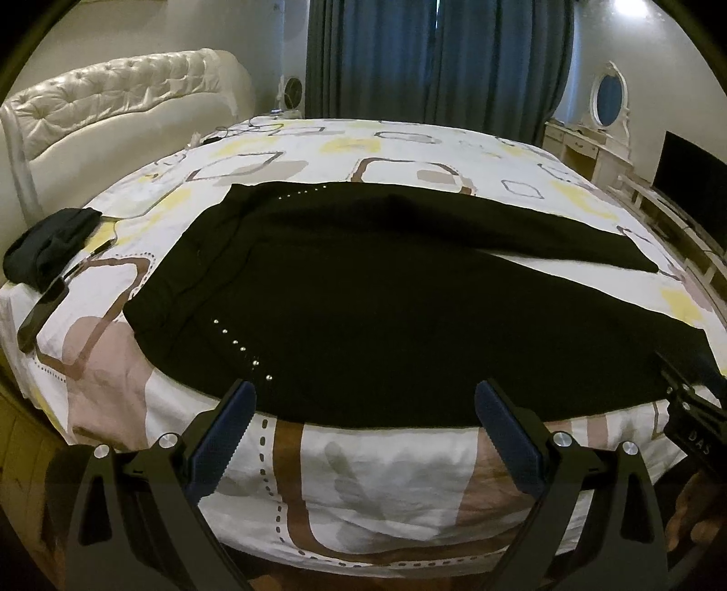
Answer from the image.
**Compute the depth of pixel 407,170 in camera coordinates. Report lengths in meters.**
Roughly 0.590 m from the viewpoint.

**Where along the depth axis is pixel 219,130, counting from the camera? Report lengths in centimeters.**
Its depth is about 109.1 cm.

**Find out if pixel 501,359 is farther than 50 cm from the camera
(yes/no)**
No.

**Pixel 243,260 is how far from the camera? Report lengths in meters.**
0.289 m.

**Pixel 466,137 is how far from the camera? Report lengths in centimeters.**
Approximately 114.7 cm.

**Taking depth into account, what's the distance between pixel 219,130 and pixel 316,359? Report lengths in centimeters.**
About 148.2 cm.

